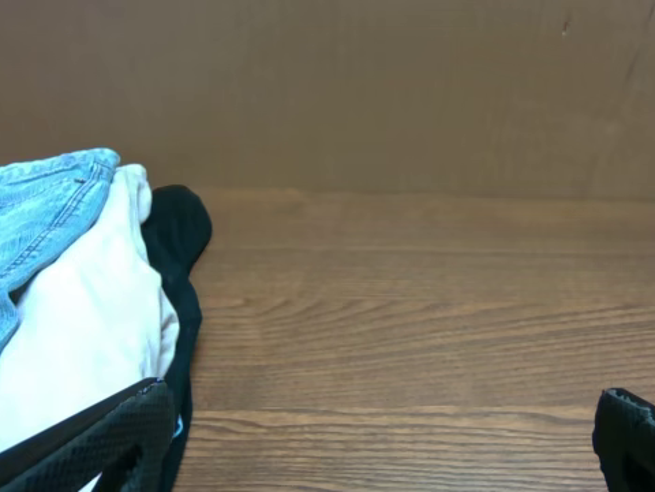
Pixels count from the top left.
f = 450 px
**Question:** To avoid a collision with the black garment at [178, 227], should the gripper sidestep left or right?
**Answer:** right

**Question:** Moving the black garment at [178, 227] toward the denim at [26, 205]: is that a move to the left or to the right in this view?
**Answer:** left

